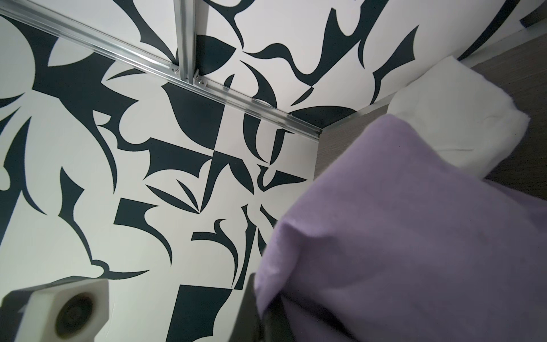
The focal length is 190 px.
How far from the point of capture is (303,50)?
0.362 m

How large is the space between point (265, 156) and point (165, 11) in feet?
1.235

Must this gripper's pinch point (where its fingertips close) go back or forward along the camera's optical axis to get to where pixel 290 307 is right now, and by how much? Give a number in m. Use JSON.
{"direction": "back", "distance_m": 0.022}

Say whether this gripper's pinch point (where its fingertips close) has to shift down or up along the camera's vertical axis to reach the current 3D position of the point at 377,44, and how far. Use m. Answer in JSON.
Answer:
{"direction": "up", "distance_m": 0.251}

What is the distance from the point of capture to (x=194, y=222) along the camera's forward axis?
49.6cm

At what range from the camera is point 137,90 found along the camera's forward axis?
18.78 inches

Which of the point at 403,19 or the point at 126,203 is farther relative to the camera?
the point at 126,203

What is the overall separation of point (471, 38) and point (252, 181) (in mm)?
480

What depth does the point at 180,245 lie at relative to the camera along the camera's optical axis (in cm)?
48.1

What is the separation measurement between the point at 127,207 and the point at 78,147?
0.162 meters

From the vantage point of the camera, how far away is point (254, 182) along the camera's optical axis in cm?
56.3

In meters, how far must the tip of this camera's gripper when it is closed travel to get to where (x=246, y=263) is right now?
0.478

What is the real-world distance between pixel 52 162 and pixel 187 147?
27.1cm

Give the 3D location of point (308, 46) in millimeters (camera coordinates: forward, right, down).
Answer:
(353, 87, -219)

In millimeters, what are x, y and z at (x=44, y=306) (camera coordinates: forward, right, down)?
(100, -114, 66)

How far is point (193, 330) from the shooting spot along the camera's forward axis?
0.474 meters

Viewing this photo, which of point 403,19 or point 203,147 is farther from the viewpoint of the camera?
point 203,147

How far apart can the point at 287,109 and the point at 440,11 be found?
350mm

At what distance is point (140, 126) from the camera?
47.2 cm

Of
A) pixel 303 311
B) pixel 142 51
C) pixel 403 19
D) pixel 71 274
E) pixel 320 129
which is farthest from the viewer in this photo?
pixel 320 129

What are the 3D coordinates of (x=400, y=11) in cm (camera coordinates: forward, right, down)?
(26.8, 19.5, -21.2)

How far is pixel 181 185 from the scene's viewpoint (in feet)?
1.617

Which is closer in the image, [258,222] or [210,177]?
[210,177]

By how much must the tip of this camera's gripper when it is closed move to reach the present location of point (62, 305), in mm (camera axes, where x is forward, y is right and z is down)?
(12, -110, 19)

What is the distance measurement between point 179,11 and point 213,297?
57.4 cm

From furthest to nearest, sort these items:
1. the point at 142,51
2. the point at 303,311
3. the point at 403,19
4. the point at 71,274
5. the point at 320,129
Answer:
the point at 320,129
the point at 142,51
the point at 71,274
the point at 403,19
the point at 303,311

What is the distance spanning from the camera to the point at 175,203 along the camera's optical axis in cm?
48.5
